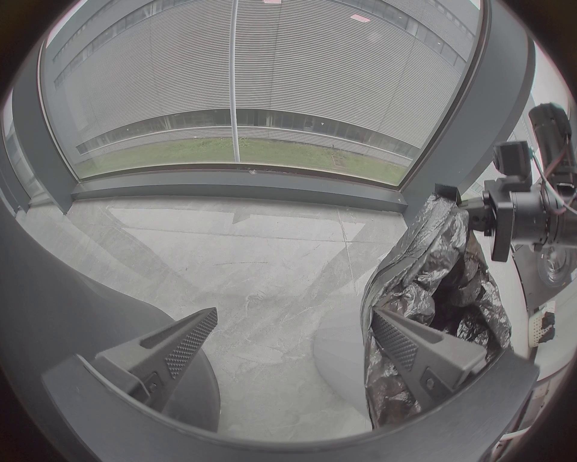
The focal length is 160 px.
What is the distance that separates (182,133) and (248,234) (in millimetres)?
338

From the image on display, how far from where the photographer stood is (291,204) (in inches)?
17.24

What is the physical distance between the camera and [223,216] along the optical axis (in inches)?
15.30

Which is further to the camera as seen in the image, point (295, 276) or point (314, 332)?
point (295, 276)

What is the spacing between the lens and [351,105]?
0.970ft

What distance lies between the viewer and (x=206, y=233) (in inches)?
13.99

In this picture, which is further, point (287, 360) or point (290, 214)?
point (290, 214)

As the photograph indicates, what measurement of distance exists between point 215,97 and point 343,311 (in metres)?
0.559

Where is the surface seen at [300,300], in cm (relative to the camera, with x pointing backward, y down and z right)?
(-30.0, 14.0, 2.4)

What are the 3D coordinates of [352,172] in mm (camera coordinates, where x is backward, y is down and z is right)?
(-464, -193, 208)

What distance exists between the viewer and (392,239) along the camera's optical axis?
16.65 inches

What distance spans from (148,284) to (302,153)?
20.11 inches

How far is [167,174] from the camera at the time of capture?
0.387m

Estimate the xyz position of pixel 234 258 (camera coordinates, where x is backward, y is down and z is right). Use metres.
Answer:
(-0.331, 0.060, -0.119)

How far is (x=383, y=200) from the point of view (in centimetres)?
44.6

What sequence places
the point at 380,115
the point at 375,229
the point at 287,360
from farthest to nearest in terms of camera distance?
1. the point at 375,229
2. the point at 380,115
3. the point at 287,360

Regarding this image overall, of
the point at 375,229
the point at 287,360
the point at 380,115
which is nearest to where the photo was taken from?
the point at 287,360

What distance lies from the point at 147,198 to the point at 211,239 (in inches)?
11.76

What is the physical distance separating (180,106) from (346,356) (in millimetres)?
672

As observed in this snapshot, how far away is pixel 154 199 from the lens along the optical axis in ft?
1.268

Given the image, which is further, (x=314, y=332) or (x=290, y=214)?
(x=290, y=214)

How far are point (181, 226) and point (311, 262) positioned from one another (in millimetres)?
342

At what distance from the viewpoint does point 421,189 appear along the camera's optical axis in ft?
1.298
